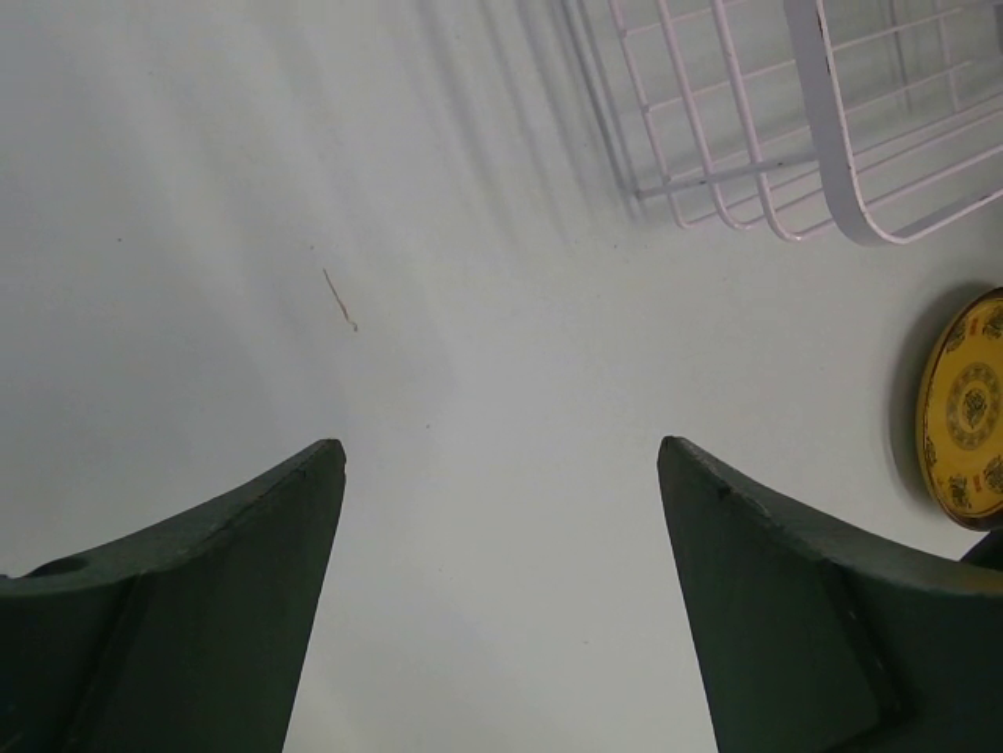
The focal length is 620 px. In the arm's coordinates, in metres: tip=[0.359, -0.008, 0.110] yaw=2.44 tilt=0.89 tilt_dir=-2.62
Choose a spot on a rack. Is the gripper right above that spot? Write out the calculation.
Rack: pixel (883, 140)
Where the gripper would land: (411, 392)
Offset right in the picture ≈ 0.269 m
Offset up in the picture ≈ 0.125 m
Picture right, in the arm's axes = (cos(yaw), sin(yaw)) = (cos(2.44), sin(2.44)) = (-0.764, 0.645)
Picture up, in the arm's axes = (-sin(yaw), cos(yaw)) = (-0.645, -0.764)
Move = offset right · picture right + offset up · picture up = 0.269 · (-0.764, 0.645) + 0.125 · (-0.645, -0.764) = (-0.286, 0.078) m
Goal = tip + move = (0.359, -0.008) + (-0.286, 0.078) = (0.073, 0.070) m
Length of the move = √((-0.286)² + 0.078²) = 0.296 m
Lined up (within 0.02 m)? 0.296 ≥ 0.02, so no
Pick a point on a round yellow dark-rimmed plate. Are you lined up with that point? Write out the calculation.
Round yellow dark-rimmed plate: pixel (959, 427)
Where the gripper would land: (411, 392)
Offset right in the picture ≈ 0.350 m
Offset up in the picture ≈ -0.043 m
Picture right, in the arm's axes = (cos(yaw), sin(yaw)) = (cos(2.44), sin(2.44)) = (-0.764, 0.645)
Picture up, in the arm's axes = (-sin(yaw), cos(yaw)) = (-0.645, -0.764)
Move = offset right · picture right + offset up · picture up = 0.350 · (-0.764, 0.645) + (-0.043) · (-0.645, -0.764) = (-0.240, 0.259) m
Goal = tip + move = (0.359, -0.008) + (-0.240, 0.259) = (0.119, 0.251) m
Length of the move = √((-0.240)² + 0.259²) = 0.353 m
Lined up (within 0.02 m)? 0.353 ≥ 0.02, so no
